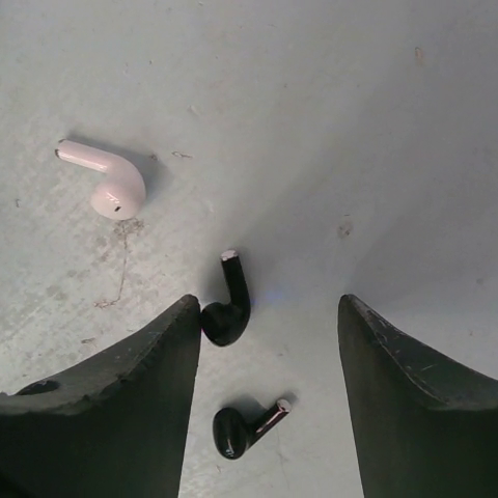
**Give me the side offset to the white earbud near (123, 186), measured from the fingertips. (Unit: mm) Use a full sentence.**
Compared with the fingertips, the white earbud near (123, 186) sits off to the side by 42 mm to the left.

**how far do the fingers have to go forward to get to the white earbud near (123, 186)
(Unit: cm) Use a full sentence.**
Counting only the direction the gripper points, the white earbud near (123, 186) is ahead of the jaw tips by 1.7 cm.

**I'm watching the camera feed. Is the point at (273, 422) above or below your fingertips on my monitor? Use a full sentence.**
The point at (273, 422) appears below the fingertips in the image.

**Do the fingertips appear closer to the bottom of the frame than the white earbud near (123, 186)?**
Yes.

